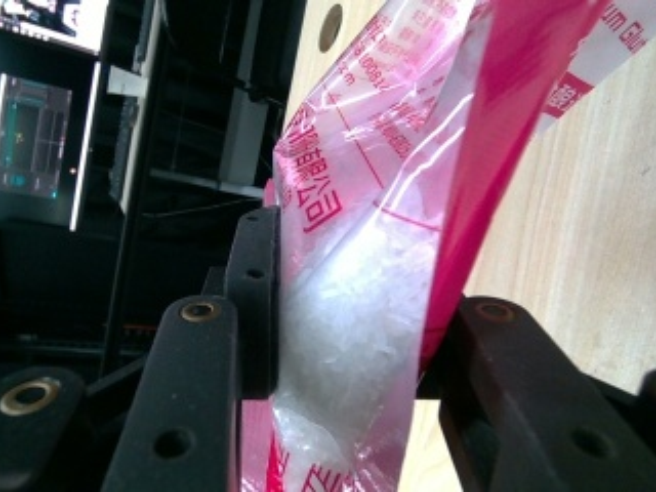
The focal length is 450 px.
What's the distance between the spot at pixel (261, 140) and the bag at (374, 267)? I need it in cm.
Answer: 161.8 centimetres
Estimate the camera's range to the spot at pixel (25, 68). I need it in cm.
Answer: 135.2 centimetres
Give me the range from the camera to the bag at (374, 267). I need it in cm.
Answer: 7.3 centimetres
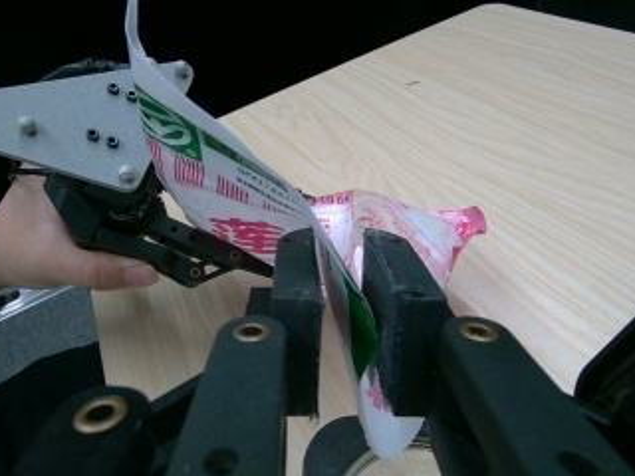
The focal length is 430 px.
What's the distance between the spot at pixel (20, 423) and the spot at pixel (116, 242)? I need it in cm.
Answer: 24.3 centimetres
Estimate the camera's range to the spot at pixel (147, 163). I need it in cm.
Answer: 15.5 centimetres
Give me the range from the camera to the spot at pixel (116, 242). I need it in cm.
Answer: 19.8 centimetres
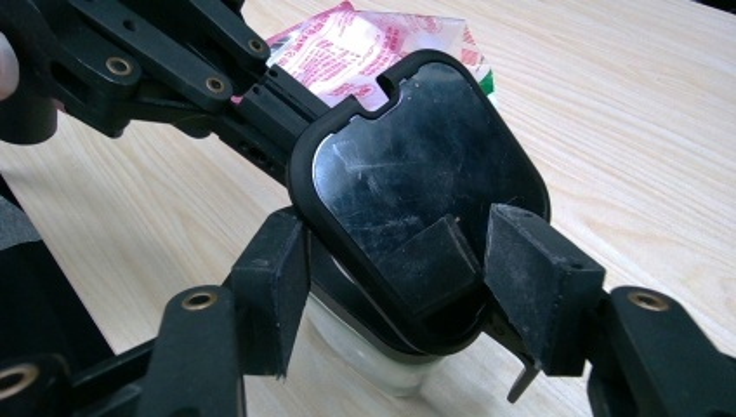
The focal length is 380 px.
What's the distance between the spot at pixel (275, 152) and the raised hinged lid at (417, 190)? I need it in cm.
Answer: 4.6 centimetres
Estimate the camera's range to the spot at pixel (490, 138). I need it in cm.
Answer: 13.0 centimetres
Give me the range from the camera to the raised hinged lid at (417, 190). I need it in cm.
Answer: 12.0 centimetres
